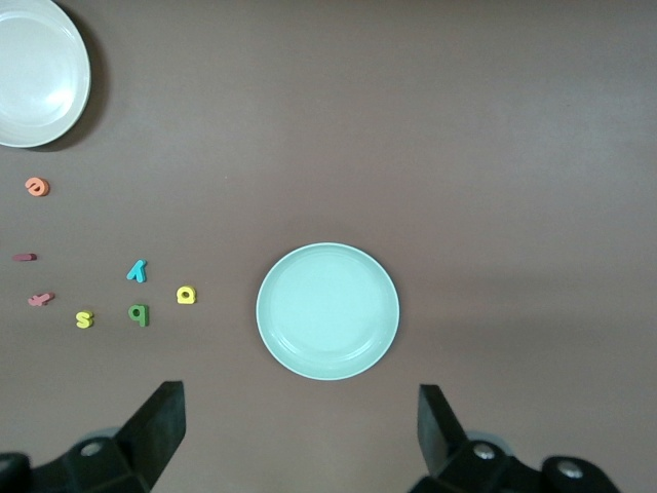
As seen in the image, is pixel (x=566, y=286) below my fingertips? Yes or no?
No.
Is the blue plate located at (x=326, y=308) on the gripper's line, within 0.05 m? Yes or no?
no
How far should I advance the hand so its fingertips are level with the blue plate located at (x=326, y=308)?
That'd be 40.2 cm.
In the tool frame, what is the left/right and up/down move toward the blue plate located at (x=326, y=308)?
Move 0.9 cm right and 7.4 cm down.
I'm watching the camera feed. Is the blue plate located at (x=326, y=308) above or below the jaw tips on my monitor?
In the photo, the blue plate located at (x=326, y=308) is above the jaw tips.
